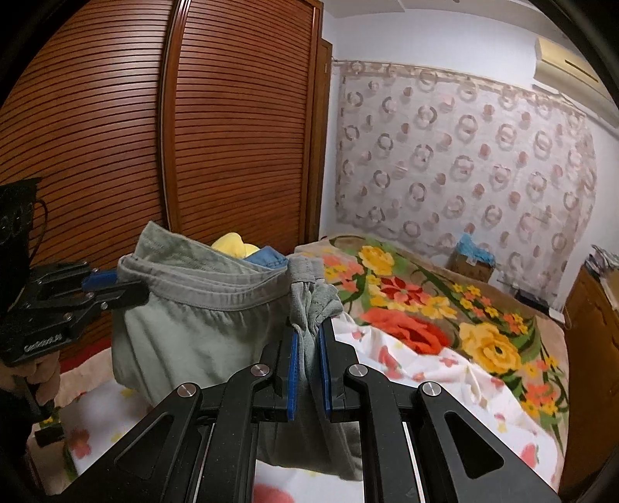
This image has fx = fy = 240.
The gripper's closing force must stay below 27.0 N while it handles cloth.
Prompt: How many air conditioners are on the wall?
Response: There is one air conditioner on the wall.

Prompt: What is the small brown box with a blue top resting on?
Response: The box is resting on the bed, near the curtain.

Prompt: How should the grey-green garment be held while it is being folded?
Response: Grip the edge gently, without stretching it.

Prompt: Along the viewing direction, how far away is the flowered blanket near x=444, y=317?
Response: 835 mm.

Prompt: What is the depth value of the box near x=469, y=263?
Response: 1435 mm.

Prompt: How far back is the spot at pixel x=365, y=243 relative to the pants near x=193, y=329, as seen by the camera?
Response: 1164 mm.

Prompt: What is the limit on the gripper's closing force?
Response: 27.0 N

